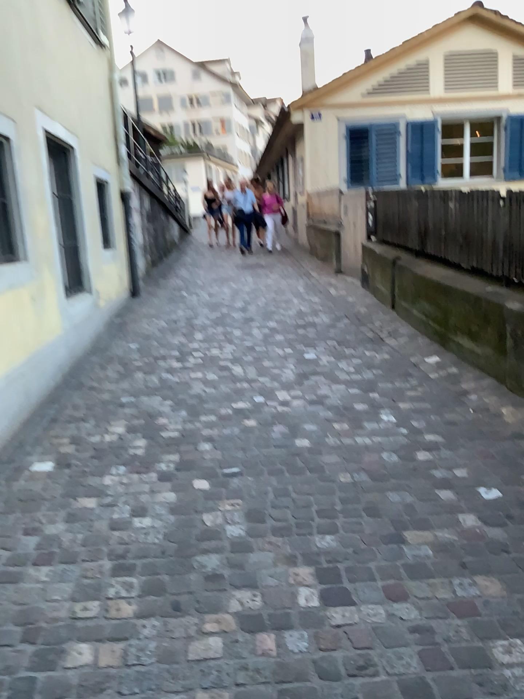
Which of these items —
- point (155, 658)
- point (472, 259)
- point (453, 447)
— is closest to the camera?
point (155, 658)

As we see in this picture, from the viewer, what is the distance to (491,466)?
2.91 meters

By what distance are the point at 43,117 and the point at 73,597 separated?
3583 millimetres

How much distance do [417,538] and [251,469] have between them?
3.00ft

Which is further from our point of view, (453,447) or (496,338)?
(496,338)

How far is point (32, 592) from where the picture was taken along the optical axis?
203cm

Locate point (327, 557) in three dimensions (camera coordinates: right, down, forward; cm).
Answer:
(25, 82, 221)

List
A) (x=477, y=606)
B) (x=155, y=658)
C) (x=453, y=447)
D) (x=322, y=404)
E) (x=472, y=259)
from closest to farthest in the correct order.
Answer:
(x=155, y=658) < (x=477, y=606) < (x=453, y=447) < (x=322, y=404) < (x=472, y=259)

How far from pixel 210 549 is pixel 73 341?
276cm

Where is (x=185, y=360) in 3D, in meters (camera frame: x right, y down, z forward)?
(-0.64, 0.16, 4.90)

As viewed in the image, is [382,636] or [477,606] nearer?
[382,636]

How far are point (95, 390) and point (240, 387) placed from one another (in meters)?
1.05

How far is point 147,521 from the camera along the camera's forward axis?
2471 millimetres

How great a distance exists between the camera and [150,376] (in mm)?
4480

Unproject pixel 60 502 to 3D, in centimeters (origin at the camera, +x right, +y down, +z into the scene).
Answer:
(-92, 73, 265)

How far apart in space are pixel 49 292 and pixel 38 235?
1.31 feet

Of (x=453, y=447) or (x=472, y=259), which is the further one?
(x=472, y=259)

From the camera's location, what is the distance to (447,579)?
6.83 feet

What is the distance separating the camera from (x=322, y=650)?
175cm

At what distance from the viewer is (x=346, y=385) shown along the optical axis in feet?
13.8

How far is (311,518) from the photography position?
97.4 inches

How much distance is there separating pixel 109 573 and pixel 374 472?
4.48 feet

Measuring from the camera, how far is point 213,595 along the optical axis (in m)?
2.01
